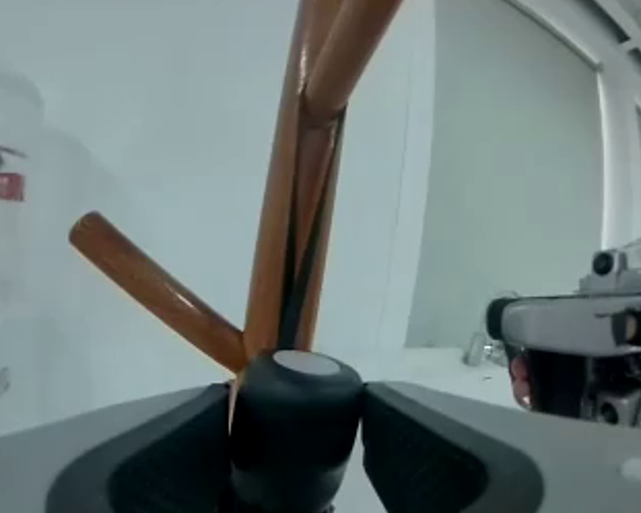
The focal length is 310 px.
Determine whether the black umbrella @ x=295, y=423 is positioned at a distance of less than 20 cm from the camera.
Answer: Yes
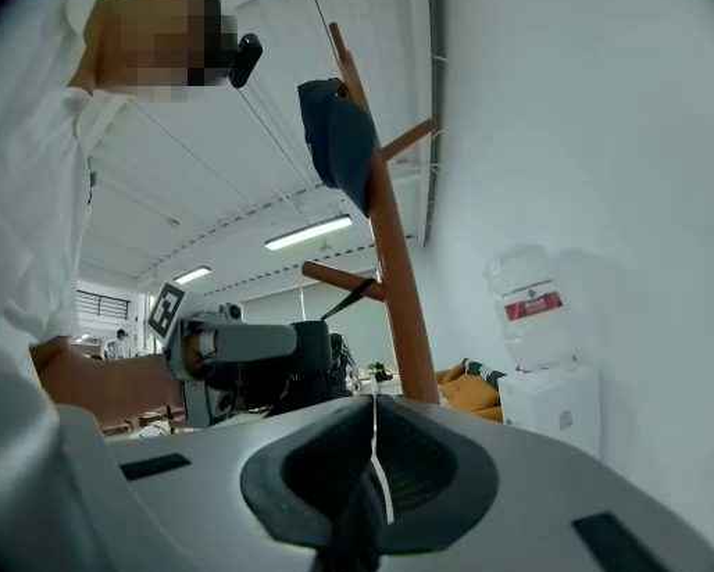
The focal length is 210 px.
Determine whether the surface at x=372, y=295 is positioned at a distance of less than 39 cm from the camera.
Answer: Yes
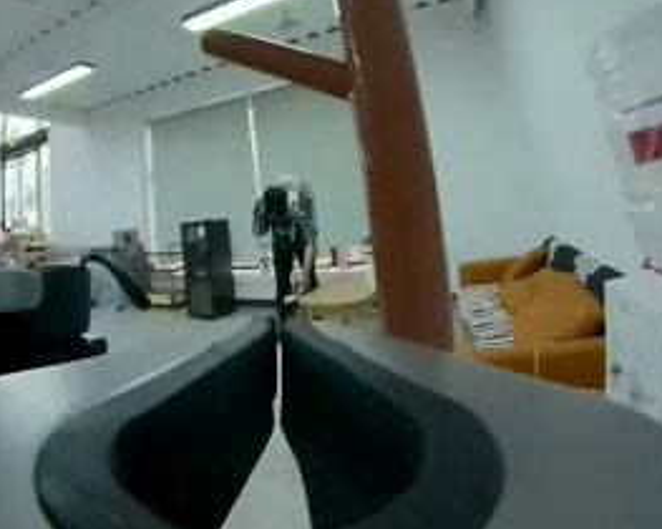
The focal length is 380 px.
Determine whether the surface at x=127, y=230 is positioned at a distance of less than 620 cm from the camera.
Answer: Yes
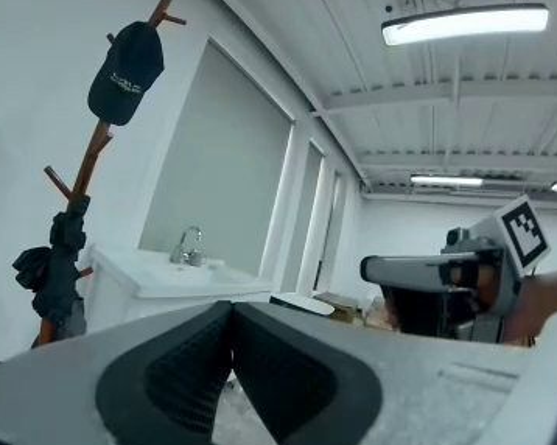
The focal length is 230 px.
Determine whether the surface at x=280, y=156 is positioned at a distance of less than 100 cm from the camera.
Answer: No
